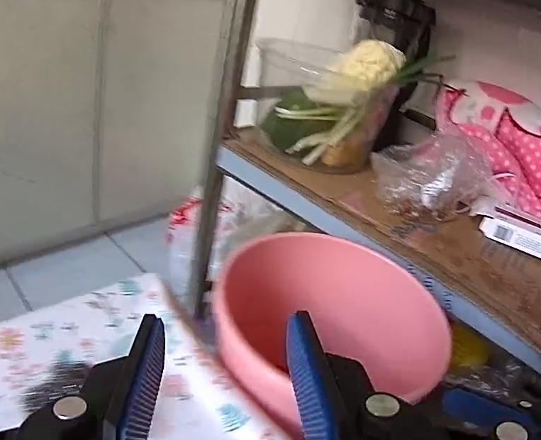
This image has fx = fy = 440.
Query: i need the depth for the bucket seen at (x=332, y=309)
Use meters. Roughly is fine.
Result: about 0.51 m
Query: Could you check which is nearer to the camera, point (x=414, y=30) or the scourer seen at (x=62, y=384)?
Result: the scourer seen at (x=62, y=384)
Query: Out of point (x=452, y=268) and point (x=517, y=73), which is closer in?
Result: point (x=452, y=268)
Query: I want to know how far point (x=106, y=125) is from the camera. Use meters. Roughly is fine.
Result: about 1.03 m
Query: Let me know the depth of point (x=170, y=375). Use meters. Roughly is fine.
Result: about 0.33 m
